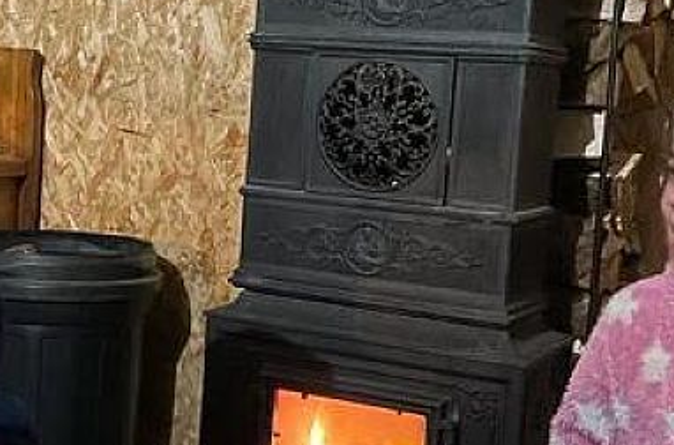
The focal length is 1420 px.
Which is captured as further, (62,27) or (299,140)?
(62,27)

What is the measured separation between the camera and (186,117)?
3075mm

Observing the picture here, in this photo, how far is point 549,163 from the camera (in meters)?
2.51

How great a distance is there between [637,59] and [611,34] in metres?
0.13

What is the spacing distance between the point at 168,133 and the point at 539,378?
109 centimetres

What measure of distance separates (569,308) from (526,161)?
0.38 metres

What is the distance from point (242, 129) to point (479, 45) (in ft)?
2.57

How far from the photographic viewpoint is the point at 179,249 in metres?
3.11

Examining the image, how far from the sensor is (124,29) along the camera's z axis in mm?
3120

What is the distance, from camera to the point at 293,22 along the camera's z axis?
2.53 meters

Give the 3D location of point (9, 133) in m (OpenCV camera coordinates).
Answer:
(-0.75, -0.20, 3.20)

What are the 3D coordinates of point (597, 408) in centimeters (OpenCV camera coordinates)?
(33, 24, 186)

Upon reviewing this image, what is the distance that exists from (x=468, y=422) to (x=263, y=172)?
58cm

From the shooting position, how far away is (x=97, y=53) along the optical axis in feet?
10.3

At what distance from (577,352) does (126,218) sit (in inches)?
42.1

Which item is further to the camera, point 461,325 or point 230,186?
point 230,186

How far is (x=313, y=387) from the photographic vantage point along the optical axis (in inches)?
98.6

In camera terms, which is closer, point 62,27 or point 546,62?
point 546,62

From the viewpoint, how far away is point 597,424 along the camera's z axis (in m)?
1.86

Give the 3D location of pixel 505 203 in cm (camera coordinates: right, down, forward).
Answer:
(28, -3, 239)

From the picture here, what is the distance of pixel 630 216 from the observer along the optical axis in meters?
2.74
